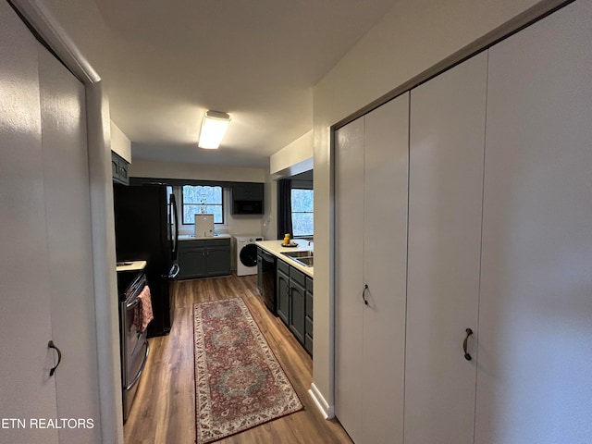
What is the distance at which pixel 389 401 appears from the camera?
1303 mm

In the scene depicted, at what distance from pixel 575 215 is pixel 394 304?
0.79m

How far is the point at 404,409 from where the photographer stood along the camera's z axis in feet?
3.97

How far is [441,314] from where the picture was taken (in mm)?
1017

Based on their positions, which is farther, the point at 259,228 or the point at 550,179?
the point at 259,228

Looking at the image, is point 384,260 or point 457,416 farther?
point 384,260

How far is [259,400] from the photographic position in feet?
6.48

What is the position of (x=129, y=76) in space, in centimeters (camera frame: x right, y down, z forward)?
(-118, -103, 175)

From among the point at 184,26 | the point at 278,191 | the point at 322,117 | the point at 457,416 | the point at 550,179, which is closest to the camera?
the point at 550,179

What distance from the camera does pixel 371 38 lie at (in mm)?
1311

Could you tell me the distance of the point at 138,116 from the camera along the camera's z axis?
245 centimetres

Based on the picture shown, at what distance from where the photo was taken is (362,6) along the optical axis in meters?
1.16

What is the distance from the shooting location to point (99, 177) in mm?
1230

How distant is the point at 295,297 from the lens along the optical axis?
9.23 ft

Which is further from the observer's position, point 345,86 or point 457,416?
point 345,86

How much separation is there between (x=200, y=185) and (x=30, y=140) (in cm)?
476

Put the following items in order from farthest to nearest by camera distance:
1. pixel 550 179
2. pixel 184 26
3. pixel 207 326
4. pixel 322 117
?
pixel 207 326
pixel 322 117
pixel 184 26
pixel 550 179

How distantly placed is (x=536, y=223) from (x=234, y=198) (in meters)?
5.44

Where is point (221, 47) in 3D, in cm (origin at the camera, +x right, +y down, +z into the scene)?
(-44, -102, 145)

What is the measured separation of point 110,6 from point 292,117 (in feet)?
5.33

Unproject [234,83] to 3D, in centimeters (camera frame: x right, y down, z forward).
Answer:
(-46, -104, 186)

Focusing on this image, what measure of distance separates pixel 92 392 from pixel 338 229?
5.22 feet

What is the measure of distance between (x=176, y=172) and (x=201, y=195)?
880 millimetres
